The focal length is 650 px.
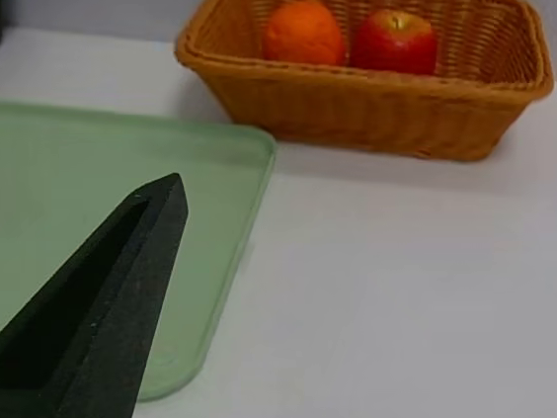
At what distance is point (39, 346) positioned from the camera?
0.091 metres

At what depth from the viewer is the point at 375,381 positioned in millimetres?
363

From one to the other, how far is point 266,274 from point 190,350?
7.6 cm

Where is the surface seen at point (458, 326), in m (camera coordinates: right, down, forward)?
(0.114, 0.074, 0.392)

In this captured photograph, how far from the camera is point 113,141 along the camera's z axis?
556 millimetres

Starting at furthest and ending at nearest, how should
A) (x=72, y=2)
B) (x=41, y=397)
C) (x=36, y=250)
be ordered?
(x=72, y=2) → (x=36, y=250) → (x=41, y=397)

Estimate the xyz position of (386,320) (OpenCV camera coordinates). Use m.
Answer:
(0.069, 0.071, 0.399)

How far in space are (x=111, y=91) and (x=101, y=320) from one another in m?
0.556

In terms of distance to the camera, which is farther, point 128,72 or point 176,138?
point 128,72

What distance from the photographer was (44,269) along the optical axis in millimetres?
441

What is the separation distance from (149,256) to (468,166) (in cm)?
45.8

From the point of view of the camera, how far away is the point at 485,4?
0.579 meters

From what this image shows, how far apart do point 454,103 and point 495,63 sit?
146 mm

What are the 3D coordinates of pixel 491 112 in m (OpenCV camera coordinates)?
(0.161, -0.073, 0.470)

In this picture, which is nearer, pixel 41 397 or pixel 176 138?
pixel 41 397

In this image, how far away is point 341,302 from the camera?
1.353 ft

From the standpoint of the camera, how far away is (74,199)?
49.8 centimetres

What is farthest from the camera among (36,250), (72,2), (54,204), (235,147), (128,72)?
(72,2)

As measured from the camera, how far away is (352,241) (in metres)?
0.457

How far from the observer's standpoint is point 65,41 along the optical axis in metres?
0.699

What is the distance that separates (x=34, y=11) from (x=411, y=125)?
1.438ft

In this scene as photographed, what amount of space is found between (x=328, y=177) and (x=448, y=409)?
0.226m

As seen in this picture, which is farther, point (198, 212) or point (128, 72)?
point (128, 72)
